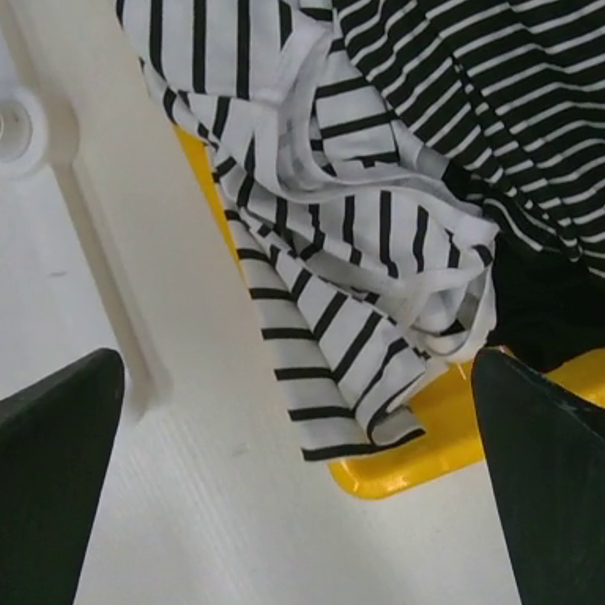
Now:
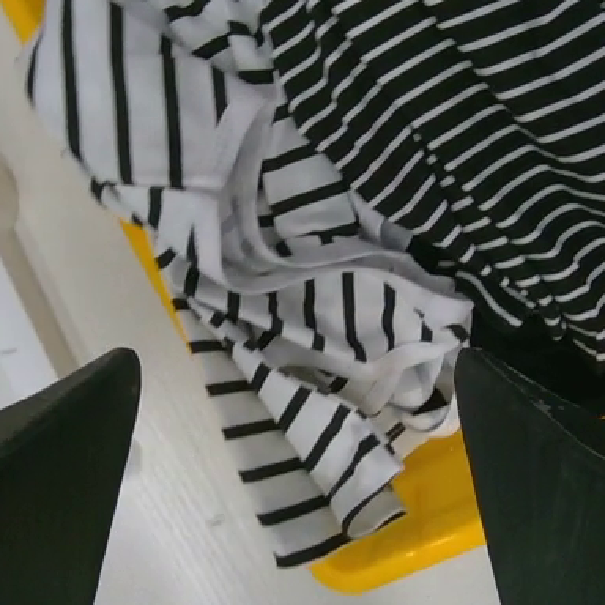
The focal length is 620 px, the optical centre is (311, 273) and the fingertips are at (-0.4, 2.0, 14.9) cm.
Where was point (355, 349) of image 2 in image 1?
[388, 266]
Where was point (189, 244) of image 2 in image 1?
[248, 153]
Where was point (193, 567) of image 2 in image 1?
[213, 496]
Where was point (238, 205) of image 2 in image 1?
[293, 126]
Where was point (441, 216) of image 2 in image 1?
[474, 140]
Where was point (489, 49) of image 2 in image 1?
out of view
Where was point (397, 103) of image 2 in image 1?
[442, 35]
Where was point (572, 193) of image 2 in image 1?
[594, 126]
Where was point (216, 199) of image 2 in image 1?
[276, 111]
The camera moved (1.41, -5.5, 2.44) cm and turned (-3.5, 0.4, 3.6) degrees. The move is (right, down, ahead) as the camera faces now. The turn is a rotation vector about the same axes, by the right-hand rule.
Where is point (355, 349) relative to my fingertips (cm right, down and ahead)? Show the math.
Same point in image 1: (388, 266)
Lens distortion: small
Corrected for the turn = (388, 266) rotated by (3.5, -0.4, -3.6) degrees = (382, 223)
Shift in y = 223 - 349 = -126 px
Pixels from centre = 223 - 273 = -50 px
Depth = (focal length * move down - pixels from centre * move ahead) / shift = (620 * (-5.5) - (-50) * 2.44) / (-126) = (-3410 - (-122)) / (-126) = -3288 / (-126) = 26.1 cm
Right of the camera = (x - centre x) * depth / focal length = (355 - 311) * 26.1 / 620 = 1.9 cm
Down from the camera = (y - centre y) * depth / focal length = (349 - 273) * 26.1 / 620 = 3.2 cm
From the fingertips = (right, down, depth) - fingertips = (1.9, 3.2, 26.1) - (-0.4, 2.0, 14.9) = (2.3, 1.2, 11.2) cm
Between the fingers? no
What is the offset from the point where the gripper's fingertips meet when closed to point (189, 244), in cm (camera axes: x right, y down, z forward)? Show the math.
Same point in image 1: (248, 153)
Lens distortion: small
Corrected for the turn = (248, 153) rotated by (3.5, -0.4, -3.6) degrees = (234, 118)
Shift in y = 118 - 244 = -126 px
Pixels from centre = 118 - 273 = -155 px
Depth = (focal length * move down - pixels from centre * move ahead) / shift = (620 * (-5.5) - (-155) * 2.44) / (-126) = (-3410 - (-378.2)) / (-126) = -3031.8 / (-126) = 24.1 cm
Right of the camera = (x - centre x) * depth / focal length = (189 - 311) * 24.1 / 620 = -4.7 cm
Down from the camera = (y - centre y) * depth / focal length = (244 - 273) * 24.1 / 620 = -1.1 cm
From the fingertips = (right, down, depth) - fingertips = (-4.7, -1.1, 24.1) - (-0.4, 2.0, 14.9) = (-4.3, -3.1, 9.2) cm
Between the fingers? no
